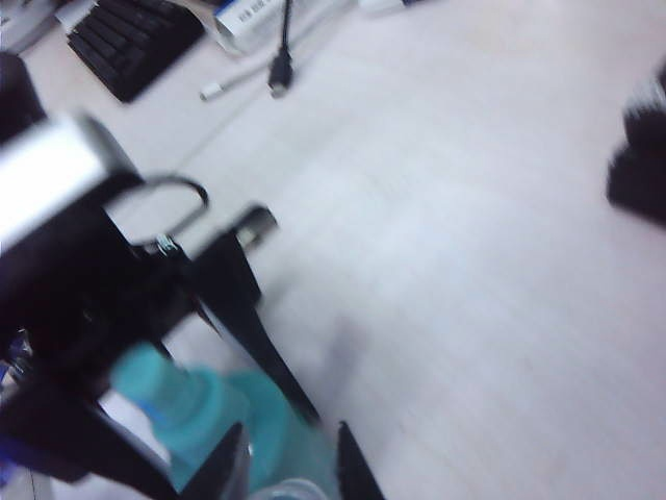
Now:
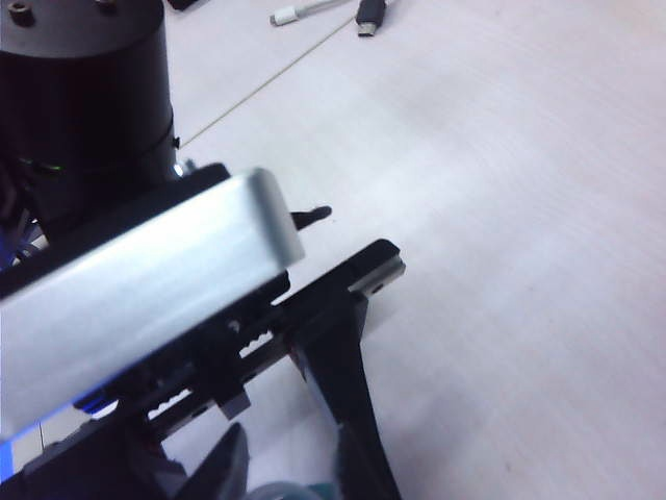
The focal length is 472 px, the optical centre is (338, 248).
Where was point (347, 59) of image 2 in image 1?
[263, 116]
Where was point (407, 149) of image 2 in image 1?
[312, 177]
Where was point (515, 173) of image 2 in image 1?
[395, 179]
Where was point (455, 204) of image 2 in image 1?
[350, 213]
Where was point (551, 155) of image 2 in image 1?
[421, 160]
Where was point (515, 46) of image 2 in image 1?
[392, 82]
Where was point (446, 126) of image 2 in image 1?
[342, 153]
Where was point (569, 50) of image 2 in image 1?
[432, 77]
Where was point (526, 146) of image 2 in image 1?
[402, 156]
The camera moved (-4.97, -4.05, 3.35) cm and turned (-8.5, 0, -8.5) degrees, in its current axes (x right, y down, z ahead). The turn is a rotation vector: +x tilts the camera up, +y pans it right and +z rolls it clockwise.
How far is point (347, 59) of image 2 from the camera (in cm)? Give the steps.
Same point in image 1: (263, 116)
Lens distortion: small
With the camera's turn undone = (263, 116) rotated by (8.5, 0, 8.5) degrees = (286, 26)
Parallax in x = 286 − 347 = -61 px
Pixels from centre = 286 − 338 = -52 px
Depth = (focal length × move right − pixels from centre × move ahead) / parallax = (472 × (-4.97) − (-52) × 3.35) / (-61) = (-2345.84 − (-174.2)) / (-61) = -2171.64 / (-61) = 35.6 cm
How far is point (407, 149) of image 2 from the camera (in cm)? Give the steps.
Same point in image 1: (312, 177)
Lens distortion: small
With the camera's turn undone = (312, 177) rotated by (8.5, 0, 8.5) degrees = (328, 100)
Parallax in x = 328 − 407 = -79 px
Pixels from centre = 328 − 338 = -10 px
Depth = (focal length × move right − pixels from centre × move ahead) / parallax = (472 × (-4.97) − (-10) × 3.35) / (-79) = (-2345.84 − (-33.5)) / (-79) = -2312.34 / (-79) = 29.3 cm
